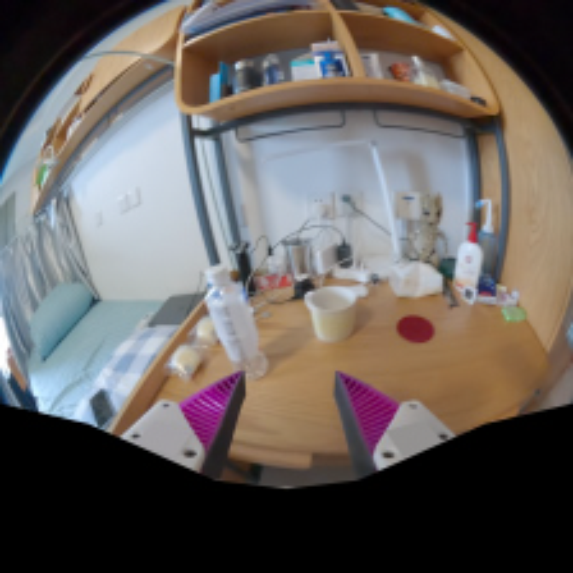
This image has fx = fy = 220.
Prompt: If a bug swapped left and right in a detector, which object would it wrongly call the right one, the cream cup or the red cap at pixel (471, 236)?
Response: The cream cup

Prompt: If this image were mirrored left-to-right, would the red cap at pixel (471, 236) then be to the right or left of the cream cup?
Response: Left

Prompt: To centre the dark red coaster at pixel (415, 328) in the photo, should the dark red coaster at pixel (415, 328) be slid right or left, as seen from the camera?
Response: Left

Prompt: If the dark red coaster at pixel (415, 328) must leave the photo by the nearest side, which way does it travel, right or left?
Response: Right

